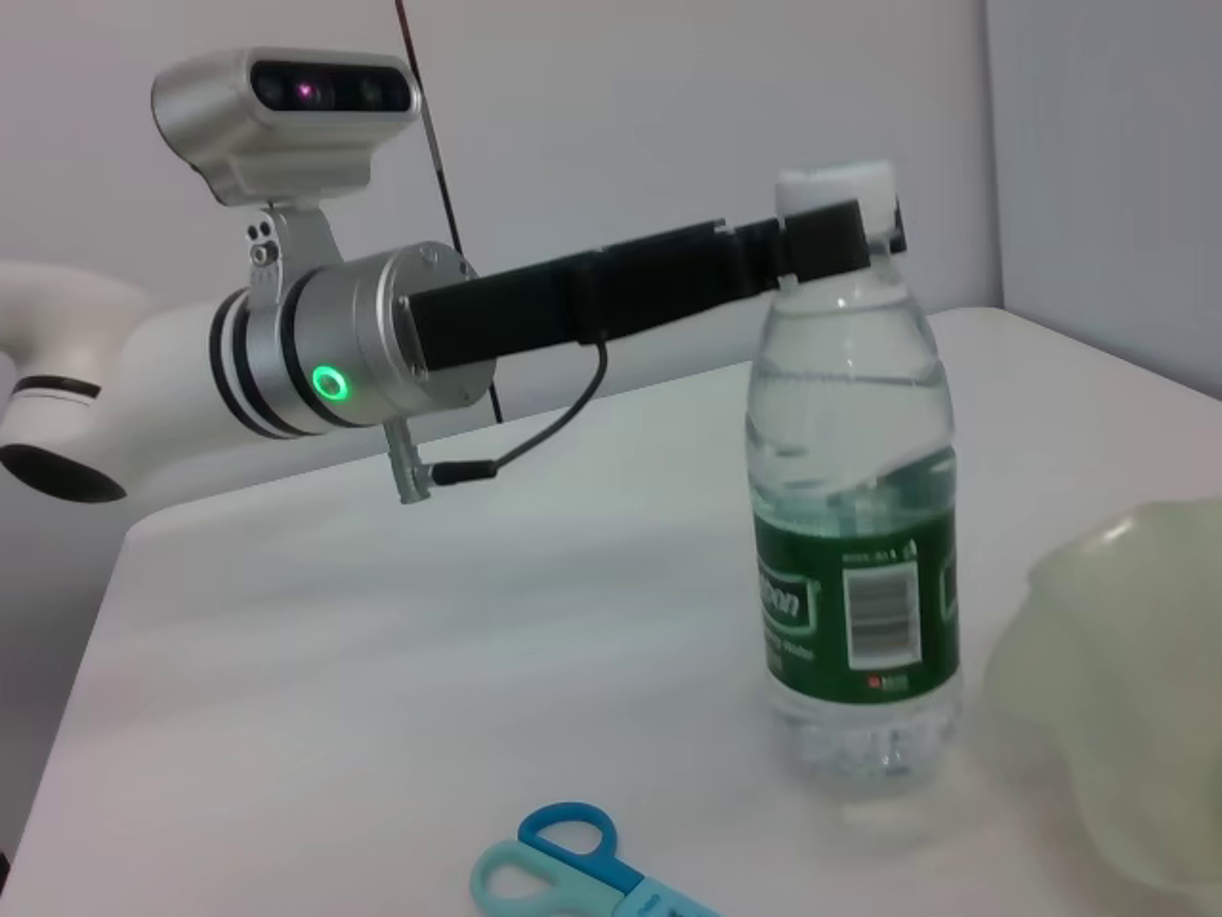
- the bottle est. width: 0.057 metres
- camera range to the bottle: 0.322 metres
